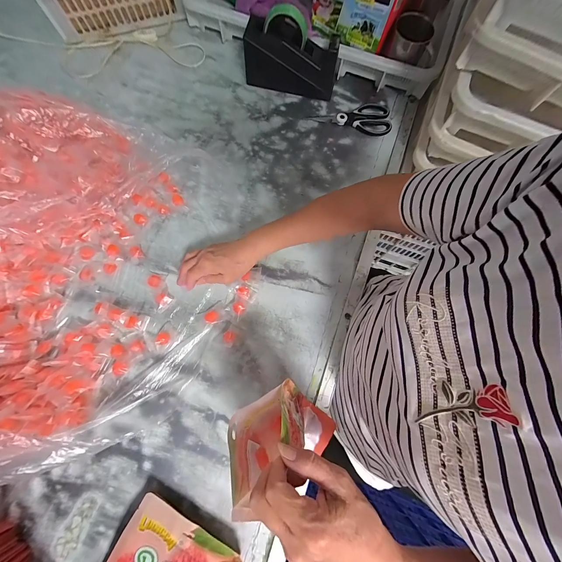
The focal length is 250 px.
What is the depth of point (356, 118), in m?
0.56
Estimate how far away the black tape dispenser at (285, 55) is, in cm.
54.3
